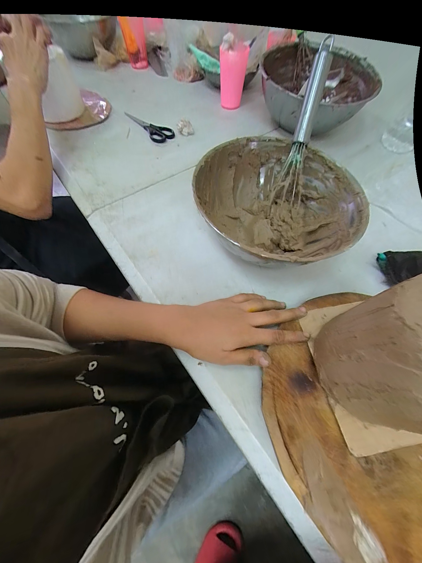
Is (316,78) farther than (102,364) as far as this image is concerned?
Yes

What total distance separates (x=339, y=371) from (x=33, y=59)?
2.276ft

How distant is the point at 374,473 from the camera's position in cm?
20.4

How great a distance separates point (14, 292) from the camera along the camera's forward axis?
0.748 feet

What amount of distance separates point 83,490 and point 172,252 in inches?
11.35

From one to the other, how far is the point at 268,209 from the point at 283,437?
12.61 inches

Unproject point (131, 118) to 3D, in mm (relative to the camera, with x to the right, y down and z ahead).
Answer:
(-206, -421, 541)

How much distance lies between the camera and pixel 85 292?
30.0 cm

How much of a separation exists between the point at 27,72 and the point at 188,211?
0.394 m

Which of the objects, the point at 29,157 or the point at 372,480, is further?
the point at 29,157

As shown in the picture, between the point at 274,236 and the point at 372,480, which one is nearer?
the point at 372,480

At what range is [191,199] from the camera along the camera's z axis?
400mm

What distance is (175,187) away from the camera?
42.1 cm

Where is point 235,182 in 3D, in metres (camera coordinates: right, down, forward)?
(0.045, -0.180, 0.378)

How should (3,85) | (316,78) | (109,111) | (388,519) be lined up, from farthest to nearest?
1. (3,85)
2. (109,111)
3. (316,78)
4. (388,519)

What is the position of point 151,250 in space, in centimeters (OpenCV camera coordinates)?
(-10.0, -5.1, 34.6)

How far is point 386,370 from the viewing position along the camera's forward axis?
0.508 feet

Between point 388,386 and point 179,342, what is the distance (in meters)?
0.194

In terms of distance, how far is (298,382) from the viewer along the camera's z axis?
24.7cm

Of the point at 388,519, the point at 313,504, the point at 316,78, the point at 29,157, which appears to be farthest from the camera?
the point at 29,157

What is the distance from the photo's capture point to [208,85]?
57.9 cm

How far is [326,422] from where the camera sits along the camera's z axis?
22.7cm

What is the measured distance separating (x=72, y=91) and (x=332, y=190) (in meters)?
0.636
